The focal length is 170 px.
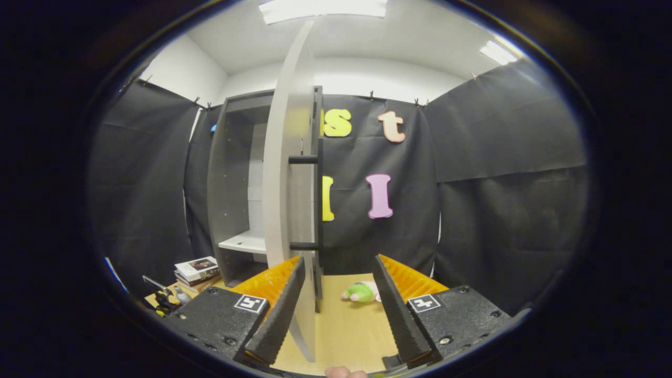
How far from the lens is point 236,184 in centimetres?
61.0

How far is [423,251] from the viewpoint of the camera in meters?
0.962

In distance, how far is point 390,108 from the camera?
1.091m

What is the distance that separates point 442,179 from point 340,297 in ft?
3.287

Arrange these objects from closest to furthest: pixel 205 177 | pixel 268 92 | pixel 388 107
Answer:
pixel 268 92 < pixel 205 177 < pixel 388 107

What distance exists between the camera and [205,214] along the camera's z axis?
2.709 feet

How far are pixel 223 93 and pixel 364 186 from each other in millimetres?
1704

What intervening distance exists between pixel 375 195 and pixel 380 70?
1.376 metres

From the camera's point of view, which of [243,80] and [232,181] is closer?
[232,181]

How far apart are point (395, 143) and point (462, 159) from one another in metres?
0.471

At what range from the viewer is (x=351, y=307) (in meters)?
0.576

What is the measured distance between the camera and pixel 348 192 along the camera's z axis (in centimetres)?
100.8

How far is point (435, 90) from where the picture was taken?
1143 mm

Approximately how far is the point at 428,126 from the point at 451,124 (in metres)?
0.228

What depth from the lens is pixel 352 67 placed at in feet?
3.808

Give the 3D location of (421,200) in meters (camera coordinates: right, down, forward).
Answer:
(0.550, 0.058, 0.994)

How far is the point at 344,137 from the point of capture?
3.447 feet

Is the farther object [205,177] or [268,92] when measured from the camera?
[205,177]

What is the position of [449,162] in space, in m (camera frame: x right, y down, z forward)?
(0.722, -0.223, 0.895)

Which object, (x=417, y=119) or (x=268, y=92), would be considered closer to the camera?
(x=268, y=92)

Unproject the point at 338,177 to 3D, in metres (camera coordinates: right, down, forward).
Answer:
(0.011, -0.105, 1.017)

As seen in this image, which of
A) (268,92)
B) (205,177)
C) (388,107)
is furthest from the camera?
(388,107)

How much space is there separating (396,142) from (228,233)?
1.136 metres
